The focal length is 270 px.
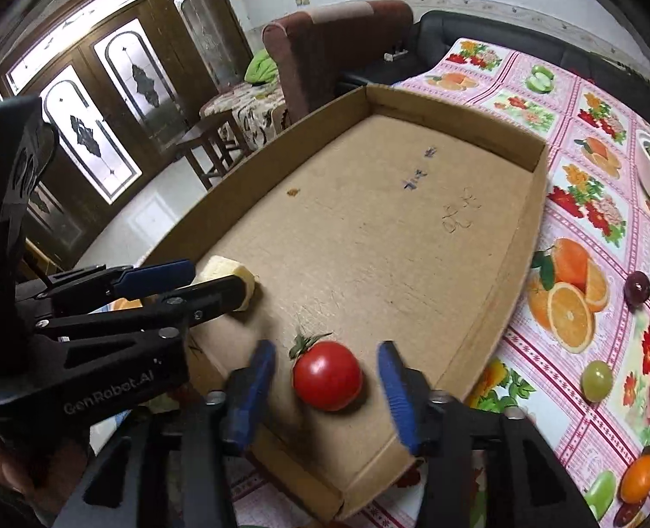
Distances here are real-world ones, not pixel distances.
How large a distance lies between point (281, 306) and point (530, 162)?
24.5 centimetres

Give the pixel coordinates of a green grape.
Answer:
(595, 381)

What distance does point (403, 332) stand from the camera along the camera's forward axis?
0.444 ft

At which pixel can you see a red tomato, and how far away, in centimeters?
[327,375], 10.6 centimeters

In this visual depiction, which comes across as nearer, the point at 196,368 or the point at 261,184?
the point at 196,368

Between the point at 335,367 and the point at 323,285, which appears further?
the point at 323,285

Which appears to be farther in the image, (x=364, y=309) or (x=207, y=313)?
(x=364, y=309)

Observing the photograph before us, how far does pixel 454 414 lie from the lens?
0.06 metres

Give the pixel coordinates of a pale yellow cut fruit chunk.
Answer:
(244, 274)

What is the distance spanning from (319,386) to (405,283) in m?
0.08

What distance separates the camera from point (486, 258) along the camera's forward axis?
0.15m

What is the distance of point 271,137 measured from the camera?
1.52 metres

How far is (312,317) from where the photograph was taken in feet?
0.50

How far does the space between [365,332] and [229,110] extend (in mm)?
1815

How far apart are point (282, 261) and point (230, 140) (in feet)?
6.76

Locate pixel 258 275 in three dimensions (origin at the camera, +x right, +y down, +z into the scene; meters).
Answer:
(-0.045, 0.008, 0.177)

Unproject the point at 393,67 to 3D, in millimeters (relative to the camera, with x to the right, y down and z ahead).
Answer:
(342, -999, 1041)

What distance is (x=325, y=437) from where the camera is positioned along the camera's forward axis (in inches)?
4.47

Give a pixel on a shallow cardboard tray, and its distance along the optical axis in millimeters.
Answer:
[529, 223], 130 millimeters

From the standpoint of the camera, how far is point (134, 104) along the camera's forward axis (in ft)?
5.81

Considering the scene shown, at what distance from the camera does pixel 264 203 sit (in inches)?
8.60
